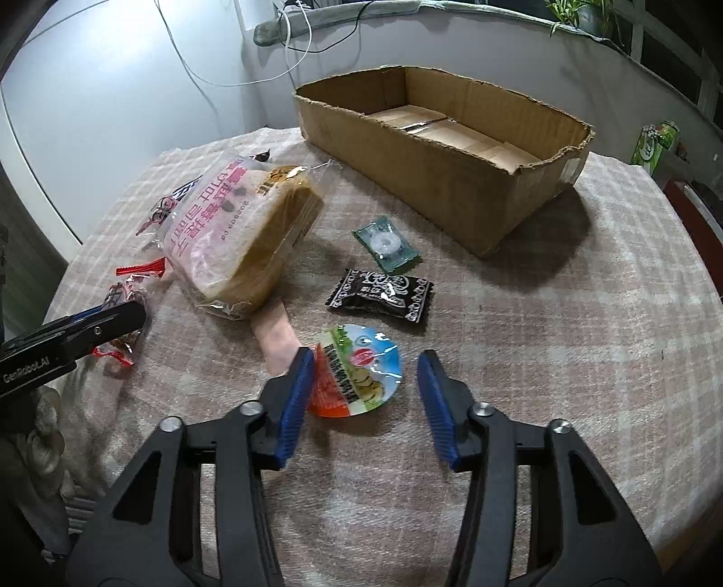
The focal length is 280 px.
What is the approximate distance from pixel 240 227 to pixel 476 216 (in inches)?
4.68

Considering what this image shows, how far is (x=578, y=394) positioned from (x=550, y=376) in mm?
20

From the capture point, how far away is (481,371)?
115 millimetres

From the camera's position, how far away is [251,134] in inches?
12.42

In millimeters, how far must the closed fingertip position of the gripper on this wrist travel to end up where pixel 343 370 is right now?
23

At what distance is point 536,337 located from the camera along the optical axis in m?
0.120

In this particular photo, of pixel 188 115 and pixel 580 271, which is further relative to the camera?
pixel 188 115

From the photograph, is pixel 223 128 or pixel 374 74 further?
pixel 223 128

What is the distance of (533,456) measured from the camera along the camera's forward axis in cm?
6.1

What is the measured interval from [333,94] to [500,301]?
28.0 cm

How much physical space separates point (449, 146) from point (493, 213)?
39 millimetres

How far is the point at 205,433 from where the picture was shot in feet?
0.213

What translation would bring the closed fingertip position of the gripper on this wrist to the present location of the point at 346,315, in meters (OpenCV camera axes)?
(-0.010, -0.021, 0.012)

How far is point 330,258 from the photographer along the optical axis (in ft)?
0.552

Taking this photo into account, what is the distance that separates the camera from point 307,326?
0.140 metres

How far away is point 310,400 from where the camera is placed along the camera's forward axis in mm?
109

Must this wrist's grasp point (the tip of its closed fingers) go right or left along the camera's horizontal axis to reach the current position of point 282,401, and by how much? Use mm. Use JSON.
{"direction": "left", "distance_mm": 27}

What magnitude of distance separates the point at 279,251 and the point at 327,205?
0.270 feet

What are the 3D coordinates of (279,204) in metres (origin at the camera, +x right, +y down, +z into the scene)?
(-0.039, -0.037, 0.121)

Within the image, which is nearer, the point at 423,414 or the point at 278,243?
the point at 423,414

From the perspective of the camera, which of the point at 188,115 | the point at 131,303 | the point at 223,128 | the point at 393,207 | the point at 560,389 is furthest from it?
the point at 223,128

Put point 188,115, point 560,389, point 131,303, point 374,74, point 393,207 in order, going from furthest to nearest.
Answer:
point 188,115 → point 374,74 → point 393,207 → point 131,303 → point 560,389

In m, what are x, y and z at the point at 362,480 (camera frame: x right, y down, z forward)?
(0.000, 0.080, 0.093)

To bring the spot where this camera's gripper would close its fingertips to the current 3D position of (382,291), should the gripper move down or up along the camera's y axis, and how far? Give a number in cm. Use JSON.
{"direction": "up", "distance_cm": 3.3}

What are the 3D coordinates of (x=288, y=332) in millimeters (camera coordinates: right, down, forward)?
(-37, 23, 133)

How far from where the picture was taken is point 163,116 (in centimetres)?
35.3

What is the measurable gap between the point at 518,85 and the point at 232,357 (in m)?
0.739
